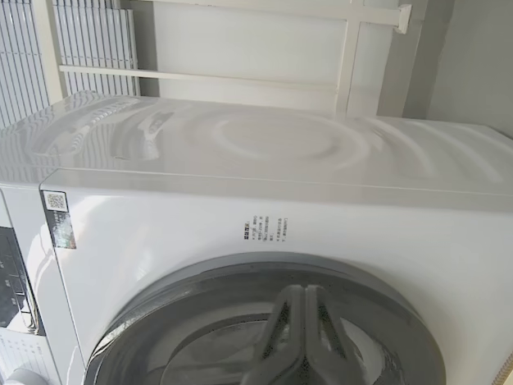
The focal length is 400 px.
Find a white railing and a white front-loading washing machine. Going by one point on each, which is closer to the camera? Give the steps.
White railing: at (354, 12), depth: about 99.6 cm
White front-loading washing machine: at (139, 211), depth: about 39.2 cm
Compare the depths: 39.2 < 99.6
Closer to the camera: white front-loading washing machine
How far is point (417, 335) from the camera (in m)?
0.438
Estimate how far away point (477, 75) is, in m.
0.825
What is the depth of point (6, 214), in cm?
39.7
